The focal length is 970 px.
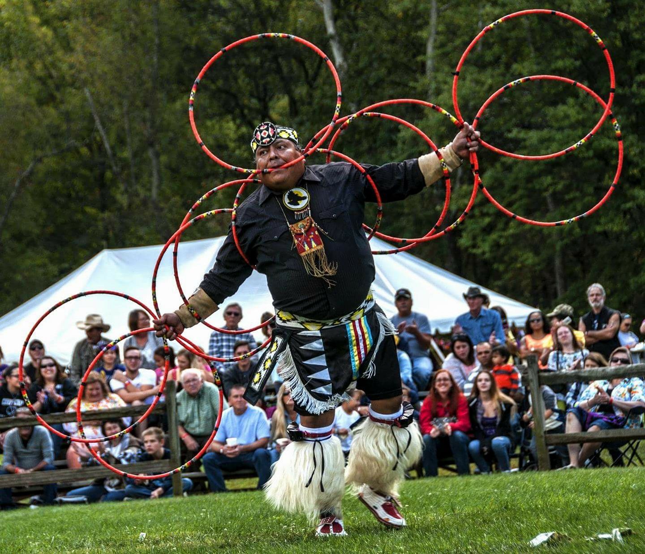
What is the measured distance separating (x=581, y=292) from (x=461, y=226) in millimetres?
4967

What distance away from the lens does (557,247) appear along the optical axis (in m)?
24.0

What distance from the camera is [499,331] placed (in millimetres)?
13828

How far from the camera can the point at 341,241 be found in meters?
6.00

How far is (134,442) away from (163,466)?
913mm

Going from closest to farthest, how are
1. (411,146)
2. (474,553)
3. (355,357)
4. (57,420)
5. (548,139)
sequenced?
(474,553)
(355,357)
(57,420)
(548,139)
(411,146)

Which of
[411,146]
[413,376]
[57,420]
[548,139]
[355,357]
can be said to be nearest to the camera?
[355,357]

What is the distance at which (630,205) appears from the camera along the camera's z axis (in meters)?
22.0

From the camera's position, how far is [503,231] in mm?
26922

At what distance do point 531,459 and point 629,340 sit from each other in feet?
11.2

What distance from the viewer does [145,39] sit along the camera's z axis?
3669cm

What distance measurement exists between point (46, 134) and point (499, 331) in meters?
29.4

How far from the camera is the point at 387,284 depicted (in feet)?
56.0

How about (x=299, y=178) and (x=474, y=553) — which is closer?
(x=474, y=553)

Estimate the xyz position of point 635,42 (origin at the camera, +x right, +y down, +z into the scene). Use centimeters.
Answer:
(725, -542, 2248)

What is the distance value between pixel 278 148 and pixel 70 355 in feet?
37.5

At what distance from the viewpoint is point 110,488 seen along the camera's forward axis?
11750 mm

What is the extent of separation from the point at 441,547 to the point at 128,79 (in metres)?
33.9

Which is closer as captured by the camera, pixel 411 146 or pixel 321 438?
pixel 321 438

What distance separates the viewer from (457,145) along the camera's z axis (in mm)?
6094

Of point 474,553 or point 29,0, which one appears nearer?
point 474,553

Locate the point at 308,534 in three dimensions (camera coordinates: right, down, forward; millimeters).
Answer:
(-91, 1648, 6234)

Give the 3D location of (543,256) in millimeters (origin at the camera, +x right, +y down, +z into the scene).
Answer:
(5812, -535, 25500)
